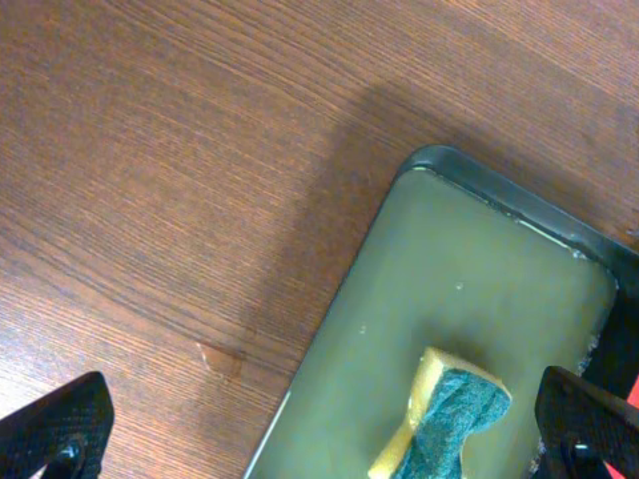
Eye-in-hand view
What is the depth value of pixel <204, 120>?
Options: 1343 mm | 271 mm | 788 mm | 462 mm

271 mm

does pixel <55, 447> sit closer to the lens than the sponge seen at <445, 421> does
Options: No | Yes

Yes

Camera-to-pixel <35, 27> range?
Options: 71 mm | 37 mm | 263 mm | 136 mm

263 mm

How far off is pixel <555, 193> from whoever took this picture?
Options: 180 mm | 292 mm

292 mm

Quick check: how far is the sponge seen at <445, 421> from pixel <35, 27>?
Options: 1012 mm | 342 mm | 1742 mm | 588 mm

342 mm

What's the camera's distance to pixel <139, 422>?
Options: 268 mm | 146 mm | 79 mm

268 mm

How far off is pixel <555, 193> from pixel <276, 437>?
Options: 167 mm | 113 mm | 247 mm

247 mm

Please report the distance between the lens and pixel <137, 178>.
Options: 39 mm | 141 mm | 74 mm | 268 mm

268 mm

